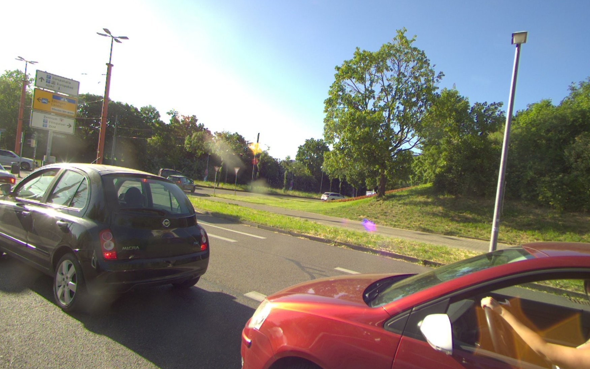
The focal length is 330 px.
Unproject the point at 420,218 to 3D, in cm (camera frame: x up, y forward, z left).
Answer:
(-184, 1871, -715)

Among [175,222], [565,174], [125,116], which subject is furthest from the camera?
[125,116]

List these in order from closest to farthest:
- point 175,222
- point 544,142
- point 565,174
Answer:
1. point 175,222
2. point 565,174
3. point 544,142

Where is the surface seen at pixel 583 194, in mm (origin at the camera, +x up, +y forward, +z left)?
(-502, 16386, -14391)

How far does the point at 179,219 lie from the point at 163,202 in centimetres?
27

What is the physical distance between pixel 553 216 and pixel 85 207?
19.5 meters

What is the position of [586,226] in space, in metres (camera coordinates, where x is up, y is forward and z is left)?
(-1.84, 14.76, -13.12)

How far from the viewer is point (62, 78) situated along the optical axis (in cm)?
2052

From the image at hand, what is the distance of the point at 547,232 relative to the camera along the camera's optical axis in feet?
48.4

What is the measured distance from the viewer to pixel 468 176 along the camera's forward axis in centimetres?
2001

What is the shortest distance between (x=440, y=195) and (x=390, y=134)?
18.4 ft

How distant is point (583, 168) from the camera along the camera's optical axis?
1647cm

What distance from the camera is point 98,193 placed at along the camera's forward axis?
3.57 meters

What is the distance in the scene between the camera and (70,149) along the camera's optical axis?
6576 centimetres

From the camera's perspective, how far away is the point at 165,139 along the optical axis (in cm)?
7293

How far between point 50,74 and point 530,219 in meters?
27.7

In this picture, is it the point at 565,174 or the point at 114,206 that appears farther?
the point at 565,174

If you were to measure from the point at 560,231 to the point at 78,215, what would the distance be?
59.6ft

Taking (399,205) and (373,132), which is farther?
(399,205)

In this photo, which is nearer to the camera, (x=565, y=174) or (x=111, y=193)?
(x=111, y=193)

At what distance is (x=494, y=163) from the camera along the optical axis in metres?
19.8

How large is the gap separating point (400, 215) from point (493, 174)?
5.90m

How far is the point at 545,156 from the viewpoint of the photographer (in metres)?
18.7
